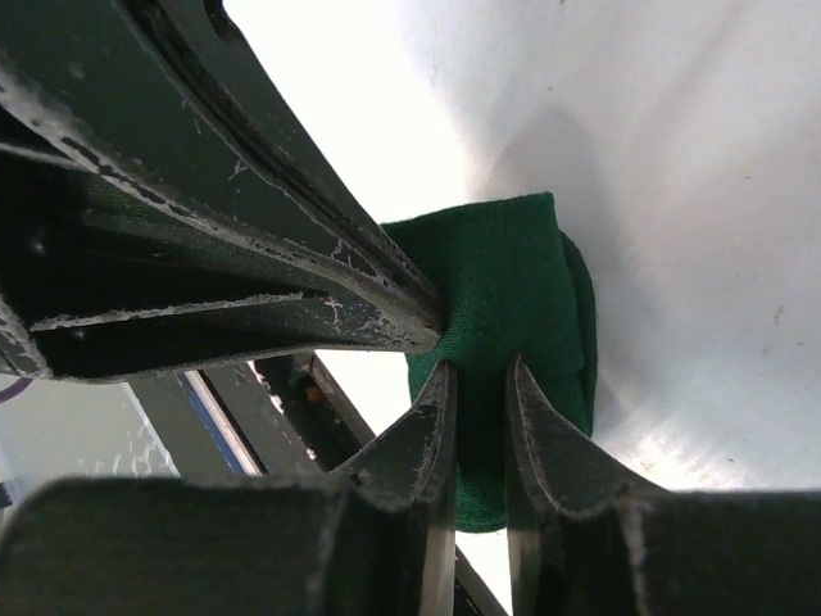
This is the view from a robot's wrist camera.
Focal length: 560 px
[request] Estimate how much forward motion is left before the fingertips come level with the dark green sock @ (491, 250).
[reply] Looks like 1.4 centimetres.
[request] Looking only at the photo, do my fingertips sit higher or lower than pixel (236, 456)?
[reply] In the photo, the fingertips appear higher than pixel (236, 456).
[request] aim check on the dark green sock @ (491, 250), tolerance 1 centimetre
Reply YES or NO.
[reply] NO.
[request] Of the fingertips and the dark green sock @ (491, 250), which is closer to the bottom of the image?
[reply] The fingertips are closer to the bottom edge than the dark green sock @ (491, 250).
